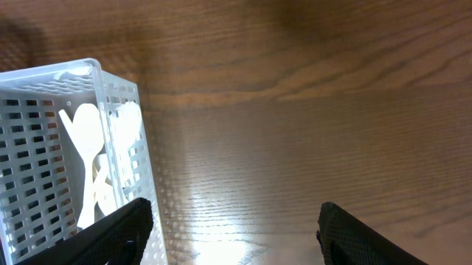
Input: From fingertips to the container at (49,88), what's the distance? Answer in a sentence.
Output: Measured at the fingertips, my distance to the container is 258 millimeters.
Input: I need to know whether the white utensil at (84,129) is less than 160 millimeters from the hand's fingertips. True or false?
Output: false
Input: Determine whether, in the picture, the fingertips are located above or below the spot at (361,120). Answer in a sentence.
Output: In the picture, the fingertips are below the spot at (361,120).
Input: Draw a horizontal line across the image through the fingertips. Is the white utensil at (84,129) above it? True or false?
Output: True.
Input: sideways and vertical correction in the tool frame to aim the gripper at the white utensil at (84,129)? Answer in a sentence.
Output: To center the white utensil at (84,129) on the tool axis, the gripper moves 174 millimeters to the left and 41 millimeters down.
